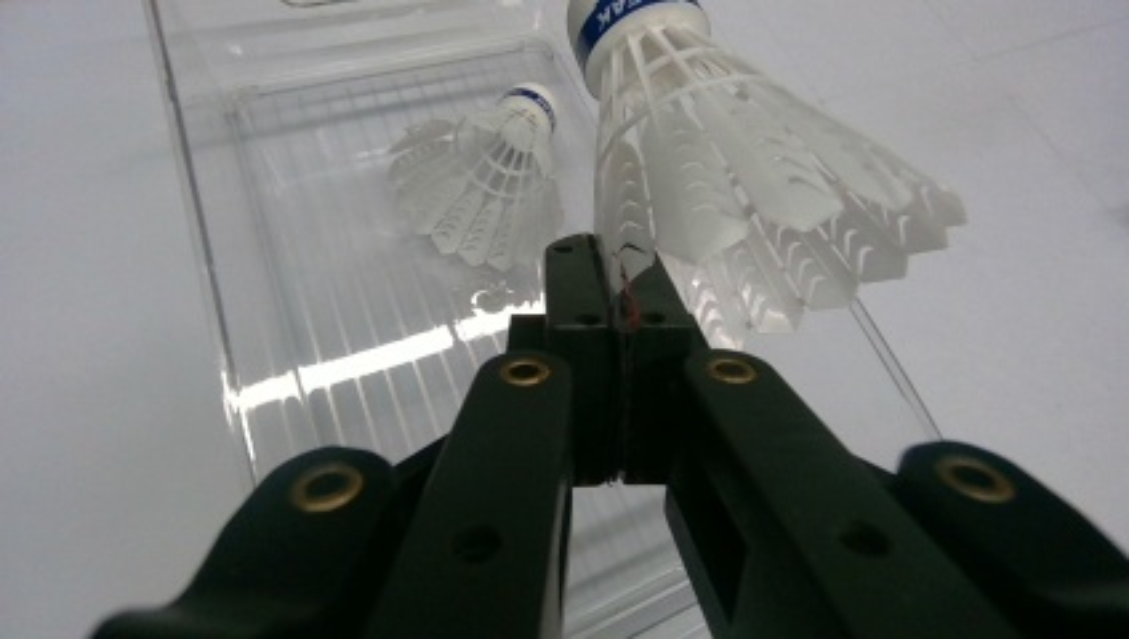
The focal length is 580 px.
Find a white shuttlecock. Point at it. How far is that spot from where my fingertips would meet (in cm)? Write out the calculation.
Where the fingertips would meet: pixel (591, 295), depth ~ 10.8 cm
White shuttlecock: pixel (472, 166), depth ~ 23.5 cm
Ahead = object depth - fingertip depth = 23.5 - 10.8 = 12.7 cm
Right of the fingertips ~ -4.2 cm
Down from the fingertips ~ -5.8 cm
Total distance = sqrt(ahead**2 + right**2 + down**2) = sqrt(12.7**2 + (-4.2)**2 + (-5.8)**2) = 14.6 cm
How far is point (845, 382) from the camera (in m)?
0.24
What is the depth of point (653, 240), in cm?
10.7
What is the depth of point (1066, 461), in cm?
24.0
